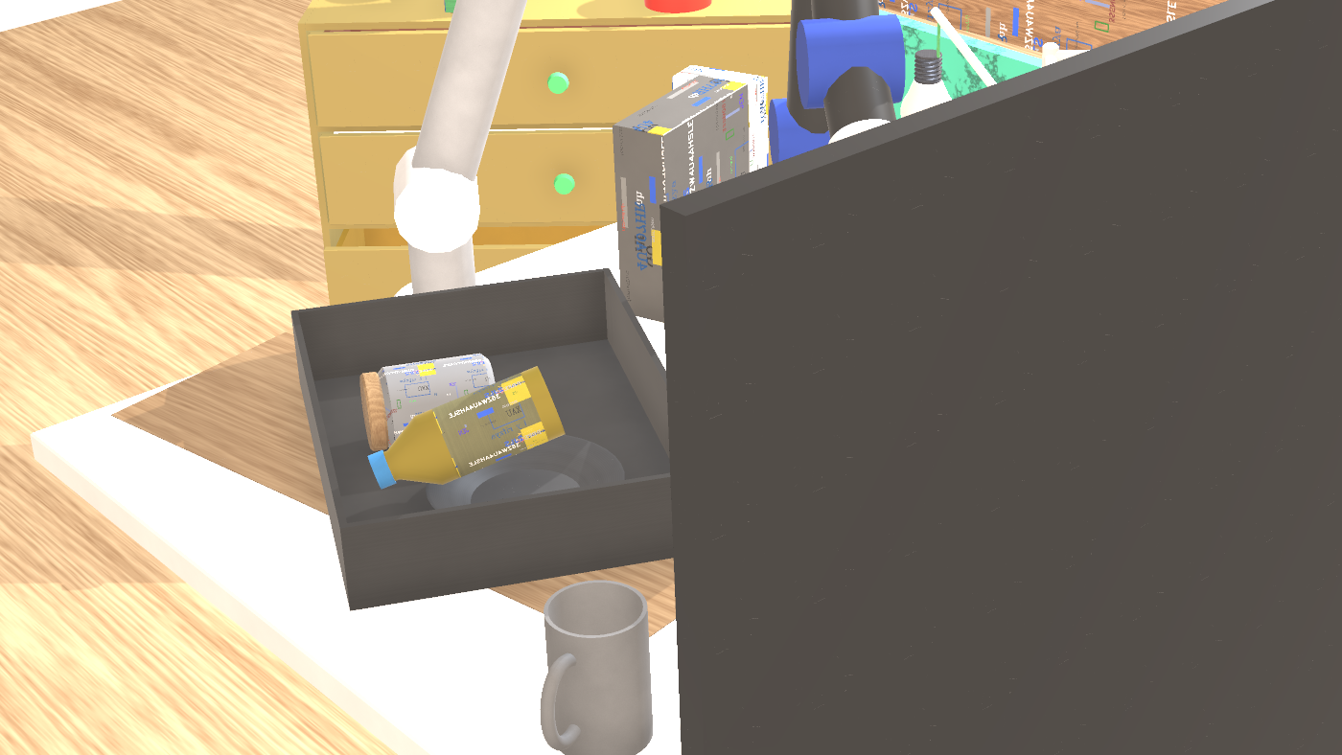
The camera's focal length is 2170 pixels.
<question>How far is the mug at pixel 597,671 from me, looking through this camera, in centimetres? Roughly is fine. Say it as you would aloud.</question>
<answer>One hundred forty-seven centimetres</answer>
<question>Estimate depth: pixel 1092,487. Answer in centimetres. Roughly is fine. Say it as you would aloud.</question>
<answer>One hundred thirty-nine centimetres</answer>
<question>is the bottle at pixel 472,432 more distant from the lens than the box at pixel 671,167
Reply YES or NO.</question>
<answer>NO</answer>
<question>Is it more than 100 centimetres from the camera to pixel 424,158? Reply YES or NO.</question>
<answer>YES</answer>
